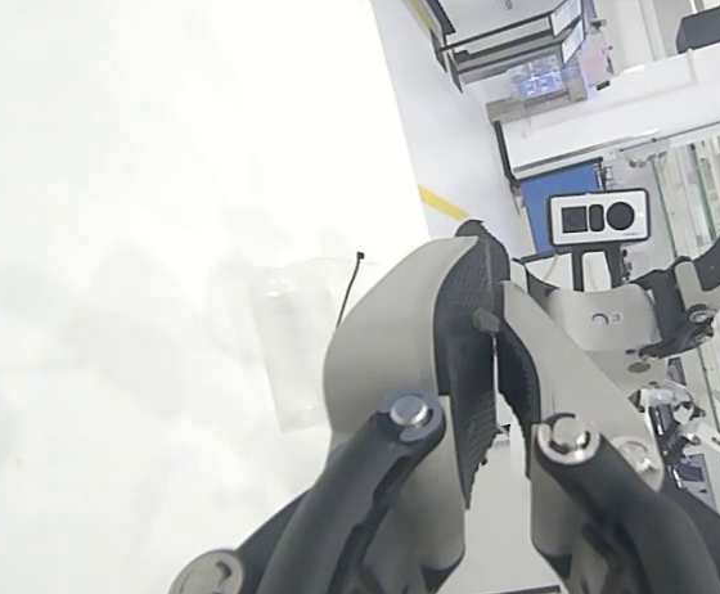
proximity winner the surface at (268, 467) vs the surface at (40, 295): the surface at (40, 295)
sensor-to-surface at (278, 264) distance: 38.1 cm
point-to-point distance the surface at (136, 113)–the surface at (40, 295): 10.8 cm
